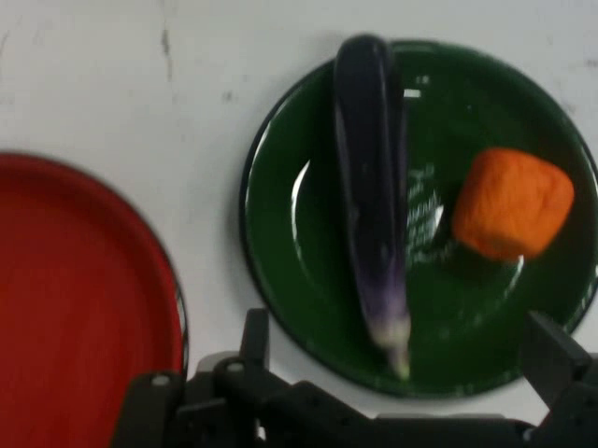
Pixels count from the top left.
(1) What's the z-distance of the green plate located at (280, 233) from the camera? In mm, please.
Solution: Around 356 mm.
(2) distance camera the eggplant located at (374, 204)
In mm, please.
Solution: 315 mm.
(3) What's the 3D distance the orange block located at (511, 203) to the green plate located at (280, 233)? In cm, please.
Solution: 13.7 cm
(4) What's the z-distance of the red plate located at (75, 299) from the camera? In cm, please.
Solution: Looks like 34.9 cm.
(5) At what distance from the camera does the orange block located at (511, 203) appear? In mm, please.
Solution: Approximately 313 mm.
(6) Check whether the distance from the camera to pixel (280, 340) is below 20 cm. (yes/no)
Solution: No
